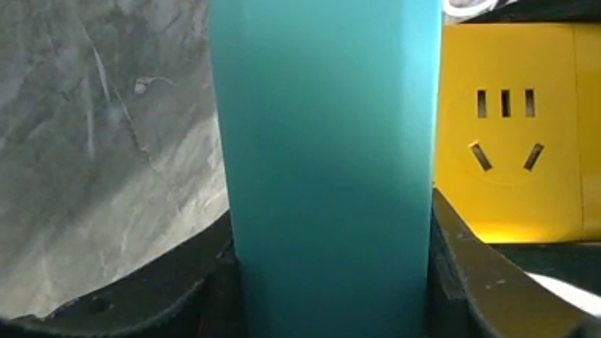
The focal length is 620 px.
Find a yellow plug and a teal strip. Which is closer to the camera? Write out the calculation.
Yellow plug: pixel (538, 125), depth ≈ 16.1 cm
Teal strip: pixel (323, 7), depth ≈ 7.9 cm
Comparison: 7.9 < 16.1
Answer: teal strip
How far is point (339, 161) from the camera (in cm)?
8.6
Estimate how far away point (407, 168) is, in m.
0.087
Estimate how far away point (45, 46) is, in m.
0.139
